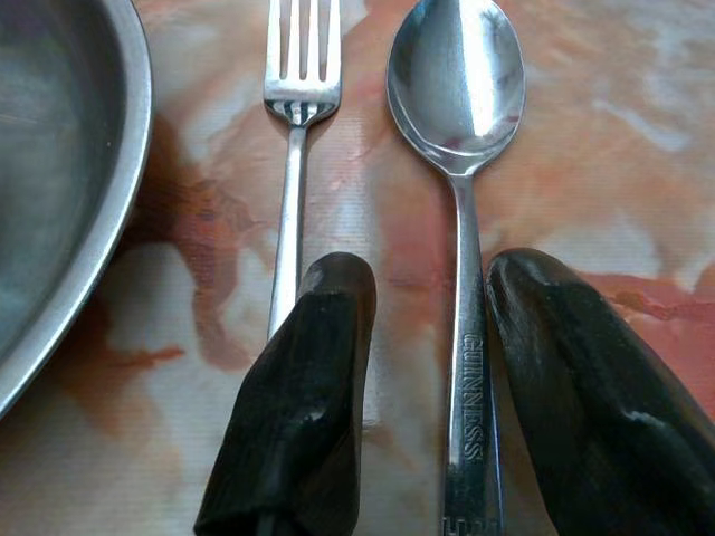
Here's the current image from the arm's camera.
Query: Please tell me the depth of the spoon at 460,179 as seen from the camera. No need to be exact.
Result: about 0.12 meters
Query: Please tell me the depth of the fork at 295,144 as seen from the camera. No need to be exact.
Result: about 0.12 meters
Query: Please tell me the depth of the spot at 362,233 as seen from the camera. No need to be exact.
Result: about 0.11 meters
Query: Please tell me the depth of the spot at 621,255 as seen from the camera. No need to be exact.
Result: about 0.11 meters
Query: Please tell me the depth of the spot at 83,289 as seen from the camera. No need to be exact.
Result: about 0.07 meters
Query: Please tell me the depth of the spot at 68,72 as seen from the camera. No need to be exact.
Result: about 0.11 meters
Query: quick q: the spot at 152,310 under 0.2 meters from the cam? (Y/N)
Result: Y
